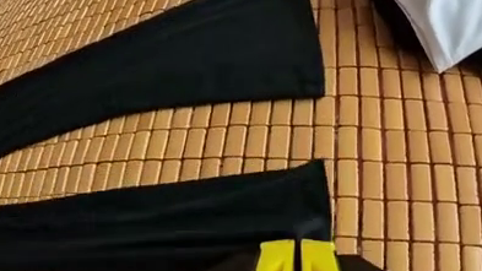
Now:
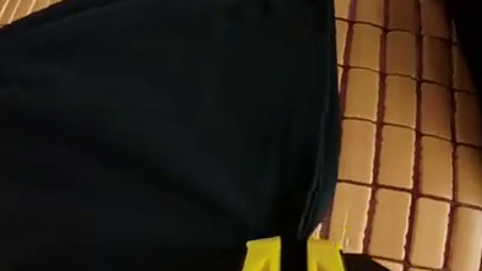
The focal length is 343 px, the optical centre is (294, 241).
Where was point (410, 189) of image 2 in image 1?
[356, 68]
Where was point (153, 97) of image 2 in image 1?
[226, 50]
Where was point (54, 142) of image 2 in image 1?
[172, 75]
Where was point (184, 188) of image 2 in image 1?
[246, 80]
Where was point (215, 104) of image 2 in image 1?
[257, 49]
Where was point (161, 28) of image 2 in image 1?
[224, 24]
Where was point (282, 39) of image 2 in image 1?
[285, 20]
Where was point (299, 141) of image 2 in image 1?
[299, 56]
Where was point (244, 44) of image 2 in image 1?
[267, 25]
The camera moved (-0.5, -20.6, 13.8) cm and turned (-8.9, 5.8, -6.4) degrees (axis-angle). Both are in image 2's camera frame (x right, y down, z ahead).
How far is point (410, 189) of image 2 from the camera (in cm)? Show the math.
Same point in image 1: (356, 68)
Lens distortion: too large to triangulate
Depth by eye ≈ 18.0 cm
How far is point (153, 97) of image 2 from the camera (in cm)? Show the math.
Same point in image 1: (226, 50)
Lens distortion: too large to triangulate
Depth by eye ≈ 18.1 cm
